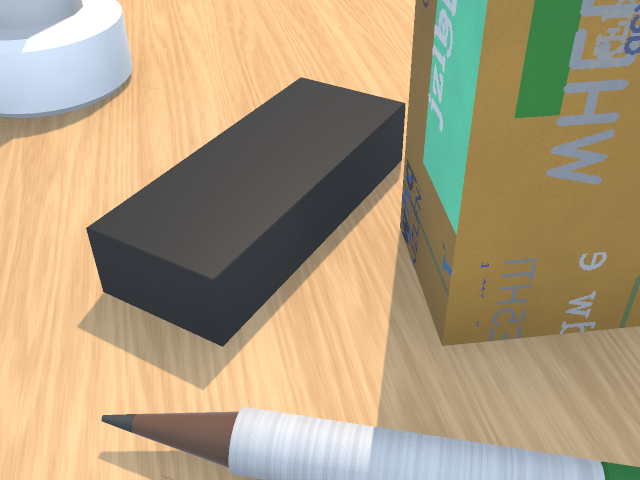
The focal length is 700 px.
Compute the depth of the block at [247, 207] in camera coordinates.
20.7 centimeters
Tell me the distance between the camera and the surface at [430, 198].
19.4 centimeters
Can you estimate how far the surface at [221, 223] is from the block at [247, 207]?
1.0 centimeters
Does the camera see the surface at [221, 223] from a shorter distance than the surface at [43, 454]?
No
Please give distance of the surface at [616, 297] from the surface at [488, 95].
7.7 centimeters
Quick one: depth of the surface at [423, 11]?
18.4 centimeters
